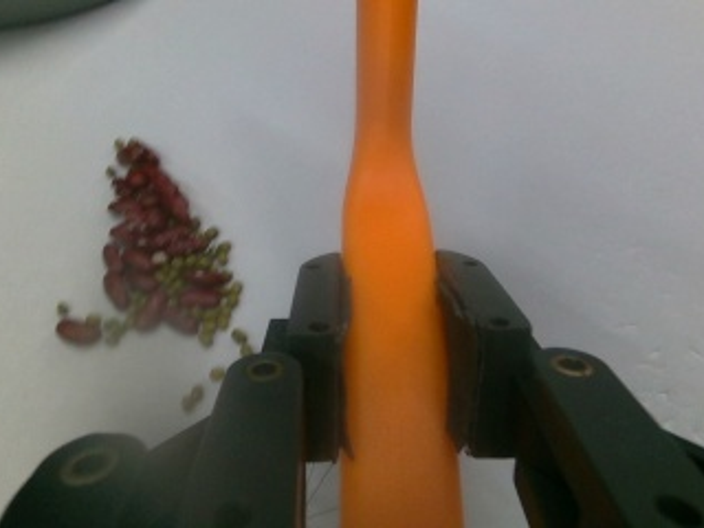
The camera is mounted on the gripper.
Prompt: Point (97, 291) from point (610, 133), distance?
[a] 22.7 centimetres
[b] 42.9 centimetres
Response: [a] 22.7 centimetres

Prompt: Point (434, 60) vs point (16, 293), which is nearer the lens?
[a] point (16, 293)
[b] point (434, 60)
Response: [a] point (16, 293)

Prompt: What's the depth to point (97, 291)?
[a] 38.1 centimetres
[b] 8.2 centimetres
[c] 17.6 centimetres
Response: [c] 17.6 centimetres

Prompt: I'd like the distance from the camera to point (610, 133).
[a] 79.8 centimetres
[b] 21.7 centimetres
[c] 41.6 centimetres
[d] 153.0 centimetres
Response: [b] 21.7 centimetres

